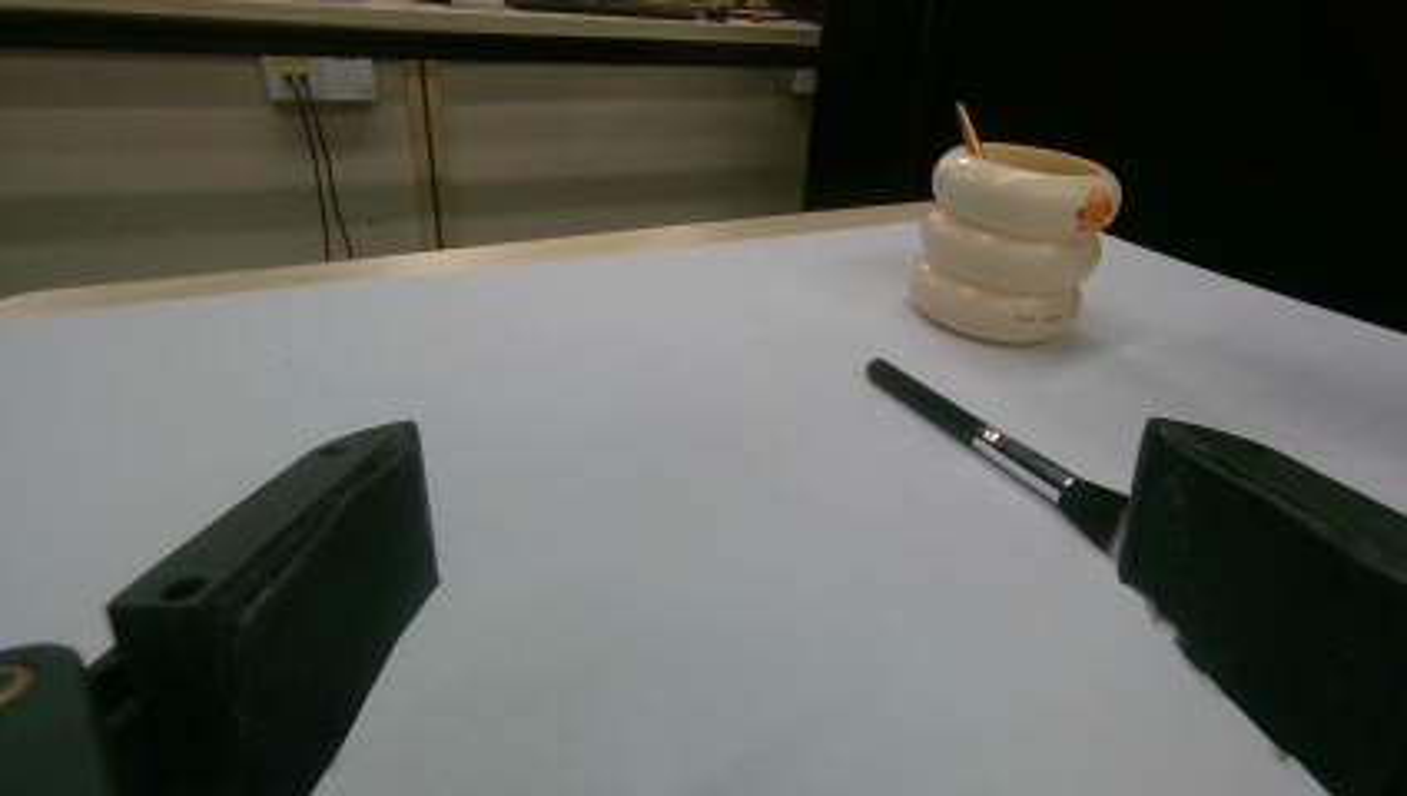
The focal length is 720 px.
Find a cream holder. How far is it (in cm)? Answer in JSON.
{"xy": [1017, 217], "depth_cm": 38.1}
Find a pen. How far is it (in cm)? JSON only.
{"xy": [1086, 502], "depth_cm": 27.6}
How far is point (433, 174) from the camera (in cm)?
143.4
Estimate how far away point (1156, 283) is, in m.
0.536
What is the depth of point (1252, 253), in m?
0.951
